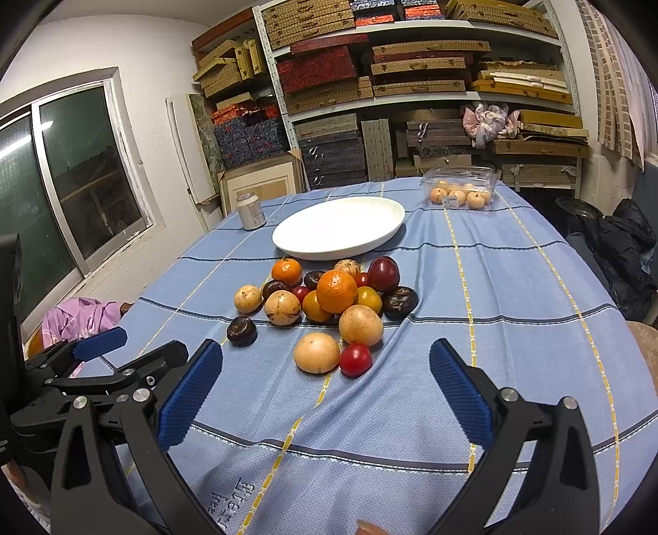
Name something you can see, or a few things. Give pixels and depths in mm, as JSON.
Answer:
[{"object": "small red tomato", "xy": [356, 360], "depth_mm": 226}, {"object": "tan fruit", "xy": [317, 352], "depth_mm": 239}]

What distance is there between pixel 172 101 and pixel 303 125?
3.102 ft

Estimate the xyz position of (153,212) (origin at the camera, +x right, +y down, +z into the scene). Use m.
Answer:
(-1.084, -0.367, 1.297)

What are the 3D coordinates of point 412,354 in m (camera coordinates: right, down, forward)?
(0.090, 0.086, 0.240)

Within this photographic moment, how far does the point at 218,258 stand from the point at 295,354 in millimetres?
389

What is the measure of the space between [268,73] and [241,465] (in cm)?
191.6

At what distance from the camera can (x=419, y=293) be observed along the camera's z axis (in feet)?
1.00

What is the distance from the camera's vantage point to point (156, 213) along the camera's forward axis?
4.277 feet

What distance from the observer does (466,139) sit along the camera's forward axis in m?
1.12

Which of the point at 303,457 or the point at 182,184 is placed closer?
the point at 303,457

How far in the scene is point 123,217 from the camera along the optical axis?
115.4cm

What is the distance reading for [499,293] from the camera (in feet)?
0.88

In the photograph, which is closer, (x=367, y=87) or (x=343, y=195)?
(x=343, y=195)

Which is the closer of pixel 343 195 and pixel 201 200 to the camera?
pixel 343 195

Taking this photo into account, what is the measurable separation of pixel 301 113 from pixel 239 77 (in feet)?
1.91

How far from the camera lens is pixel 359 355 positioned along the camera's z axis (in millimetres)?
228

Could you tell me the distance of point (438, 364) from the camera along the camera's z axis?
0.10 metres

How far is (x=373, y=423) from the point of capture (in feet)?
0.61
